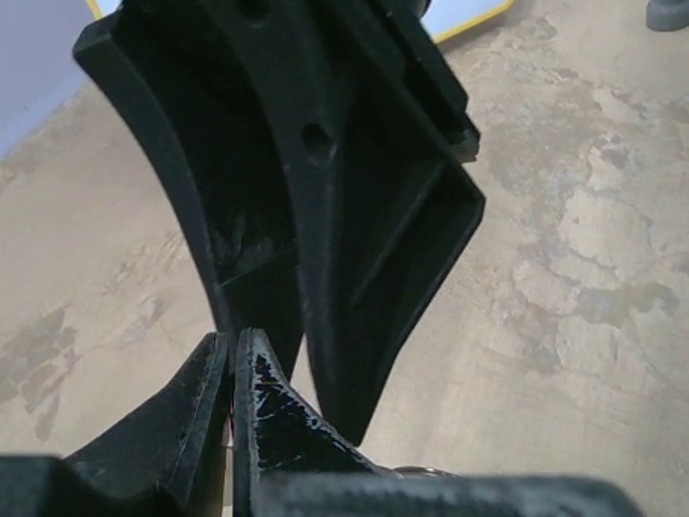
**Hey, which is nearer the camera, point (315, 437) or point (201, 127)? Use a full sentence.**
Of point (315, 437) and point (201, 127), the lower depth value goes to point (315, 437).

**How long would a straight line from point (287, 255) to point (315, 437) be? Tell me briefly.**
Straight-line distance, point (287, 255) to point (315, 437): 11.7 centimetres.

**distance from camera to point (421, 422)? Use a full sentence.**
From the lens, point (421, 422) is about 32.9 centimetres away.

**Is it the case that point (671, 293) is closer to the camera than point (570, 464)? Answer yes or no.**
no

